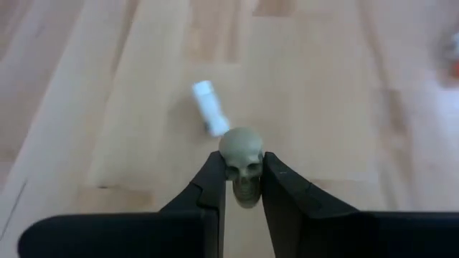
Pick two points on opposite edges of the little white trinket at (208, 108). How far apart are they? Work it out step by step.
Physical size ≈ 1.3 cm
Endpoints: (200, 112), (220, 104)
Size in the image = sqrt((220 - 200)^2 + (112 - 104)^2) = 22 px
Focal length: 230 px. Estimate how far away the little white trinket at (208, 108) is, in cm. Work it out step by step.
Depth = focal length * physical size / size in the image = 230 * 1.3 / 22 = 13.6 cm
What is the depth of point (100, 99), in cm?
15.7
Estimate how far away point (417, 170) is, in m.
0.14
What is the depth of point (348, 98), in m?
0.15
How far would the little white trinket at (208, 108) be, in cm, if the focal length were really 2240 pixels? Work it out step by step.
Depth = focal length * physical size / size in the image = 2240 * 1.3 / 22 = 132.4 cm
